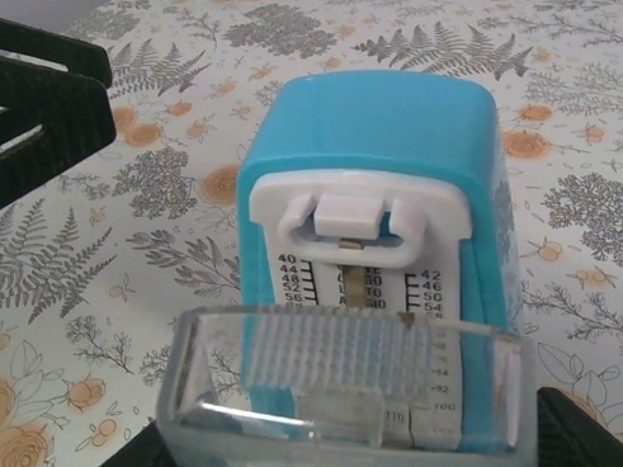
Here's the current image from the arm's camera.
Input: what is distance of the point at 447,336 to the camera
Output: 0.066 metres.
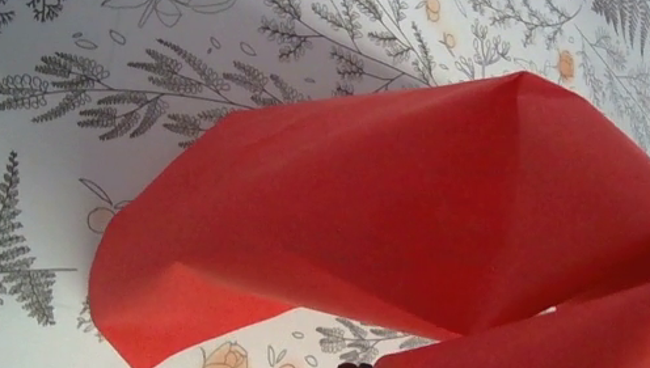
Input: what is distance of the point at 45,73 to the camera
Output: 0.172 metres.
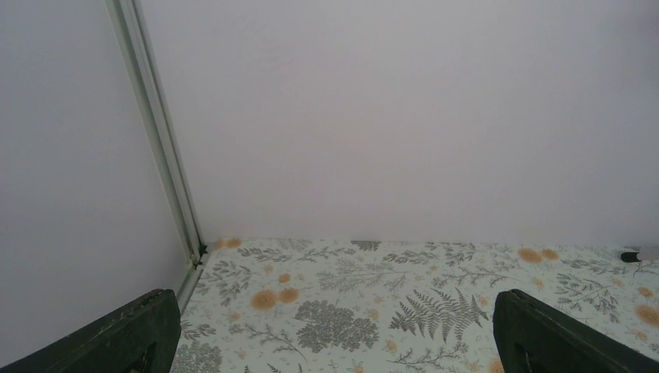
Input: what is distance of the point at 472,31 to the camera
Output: 0.461 metres.
